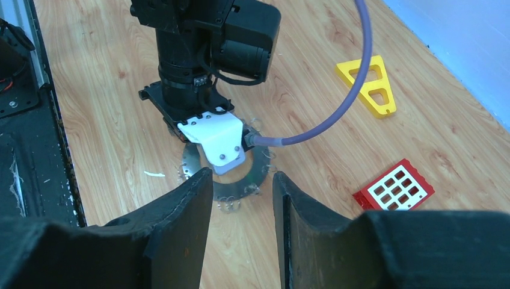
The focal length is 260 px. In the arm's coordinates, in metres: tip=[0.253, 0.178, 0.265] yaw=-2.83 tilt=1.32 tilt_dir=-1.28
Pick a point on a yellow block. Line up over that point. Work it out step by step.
Yellow block: pixel (347, 68)
Where the gripper would land: (235, 228)
Offset right in the image ≈ 0.203 m
Offset up in the image ≈ 0.288 m
Image right, in the arm's axes = (cos(yaw), sin(yaw)) = (cos(-2.83), sin(-2.83)) = (-0.952, -0.307)
Image up, in the arm's axes = (-sin(yaw), cos(yaw)) = (0.307, -0.952)
Move = offset right · image right + offset up · image up = 0.203 · (-0.952, -0.307) + 0.288 · (0.307, -0.952) = (-0.105, -0.336) m
Target = tip + move = (0.253, 0.178) + (-0.105, -0.336) = (0.148, -0.158) m
Length of the move = √((-0.105)² + (-0.336)²) = 0.352 m
Lined up to begin with (within 0.02 m)? 0.352 ≥ 0.02, so no
